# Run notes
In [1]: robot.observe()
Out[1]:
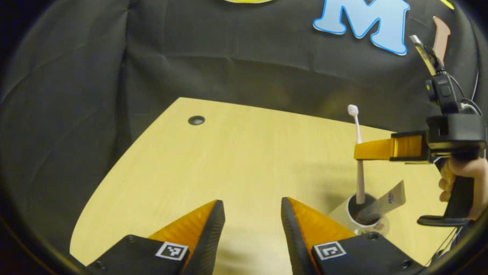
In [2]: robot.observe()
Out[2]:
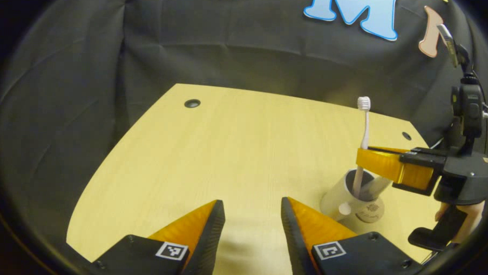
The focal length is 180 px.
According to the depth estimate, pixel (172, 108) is 57.0 centimetres from the camera.
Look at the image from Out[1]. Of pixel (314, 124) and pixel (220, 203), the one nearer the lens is pixel (220, 203).
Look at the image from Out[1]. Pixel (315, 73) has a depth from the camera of 63.1 centimetres.
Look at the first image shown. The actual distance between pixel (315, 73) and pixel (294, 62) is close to 10.6 centimetres.
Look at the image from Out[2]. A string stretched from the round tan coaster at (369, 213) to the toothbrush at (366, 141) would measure 23.1 centimetres.
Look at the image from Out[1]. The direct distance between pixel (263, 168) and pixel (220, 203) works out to 29.6 centimetres.
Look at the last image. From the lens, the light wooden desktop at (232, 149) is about 44.0 centimetres away.
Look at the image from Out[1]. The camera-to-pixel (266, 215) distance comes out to 31.8 centimetres.
